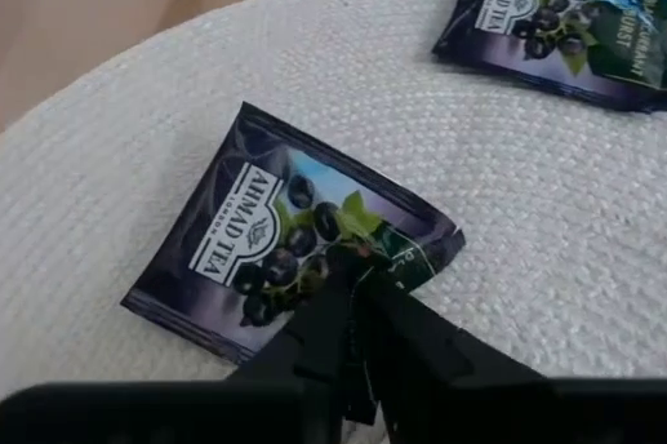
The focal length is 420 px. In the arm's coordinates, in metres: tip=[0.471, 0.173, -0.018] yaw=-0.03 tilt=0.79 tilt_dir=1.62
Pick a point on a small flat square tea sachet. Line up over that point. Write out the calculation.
Small flat square tea sachet: pixel (290, 232)
Spot straight below the gripper: (361, 291)
Error right in the image ~ -0.015 m
Error up in the image ~ 0.009 m
Image right, in the arm's axes = (cos(yaw), sin(yaw)) = (cos(-0.03), sin(-0.03)) = (1.000, -0.030)
Image up, in the arm's axes = (-sin(yaw), cos(yaw)) = (0.030, 1.000)
Move = error right * image right + error up * image up = -0.015 * (1.000, -0.030) + 0.009 * (0.030, 1.000) = (-0.015, 0.009) m
Target = tip + move = (0.471, 0.173) + (-0.015, 0.009) = (0.456, 0.182) m
Length of the move = sqrt((-0.015)**2 + 0.009**2) = 0.017 m
Lined up already (within 0.02 m)? 0.017 < 0.02, so yes
